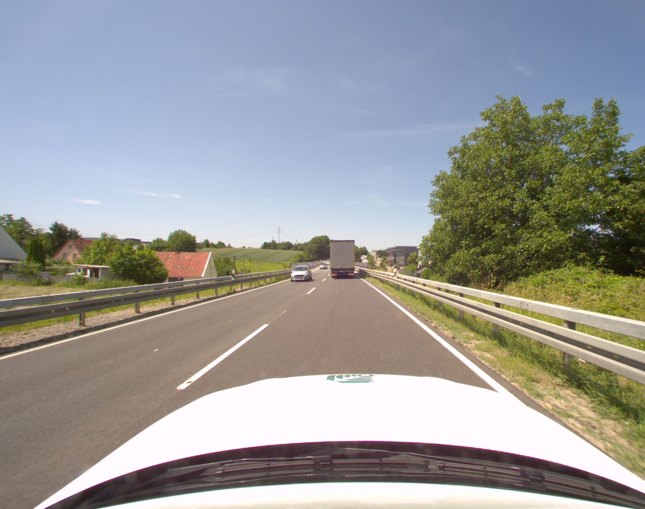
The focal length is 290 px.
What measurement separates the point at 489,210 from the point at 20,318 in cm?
1814

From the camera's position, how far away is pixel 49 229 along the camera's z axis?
260ft

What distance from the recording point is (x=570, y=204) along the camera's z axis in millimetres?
12654

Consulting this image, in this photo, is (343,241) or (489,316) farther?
(343,241)

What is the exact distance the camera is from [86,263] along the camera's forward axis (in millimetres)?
41528

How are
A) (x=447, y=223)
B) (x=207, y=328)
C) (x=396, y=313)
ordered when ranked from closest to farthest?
1. (x=207, y=328)
2. (x=396, y=313)
3. (x=447, y=223)

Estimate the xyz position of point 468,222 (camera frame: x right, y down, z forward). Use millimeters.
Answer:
(8609, -1841, 16570)

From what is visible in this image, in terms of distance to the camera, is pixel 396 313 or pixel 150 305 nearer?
pixel 396 313

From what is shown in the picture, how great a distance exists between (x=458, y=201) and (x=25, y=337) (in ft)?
61.5

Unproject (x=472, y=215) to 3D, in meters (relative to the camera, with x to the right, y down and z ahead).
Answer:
(9.74, -2.50, 18.15)

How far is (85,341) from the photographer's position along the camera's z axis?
6569mm

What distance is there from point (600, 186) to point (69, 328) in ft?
71.1

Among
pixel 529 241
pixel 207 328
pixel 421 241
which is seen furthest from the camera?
pixel 421 241

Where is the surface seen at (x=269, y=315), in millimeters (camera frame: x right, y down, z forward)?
(-1576, 1854, 9117)

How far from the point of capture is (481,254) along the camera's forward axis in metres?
17.1

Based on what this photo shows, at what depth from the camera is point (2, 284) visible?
1176 inches

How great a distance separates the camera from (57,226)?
7921 centimetres

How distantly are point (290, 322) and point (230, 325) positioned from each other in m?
1.59

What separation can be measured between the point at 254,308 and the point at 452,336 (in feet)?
23.0

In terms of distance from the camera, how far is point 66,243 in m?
68.4

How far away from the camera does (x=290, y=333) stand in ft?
21.9

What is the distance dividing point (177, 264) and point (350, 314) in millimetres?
70643

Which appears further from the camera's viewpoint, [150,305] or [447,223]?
[447,223]
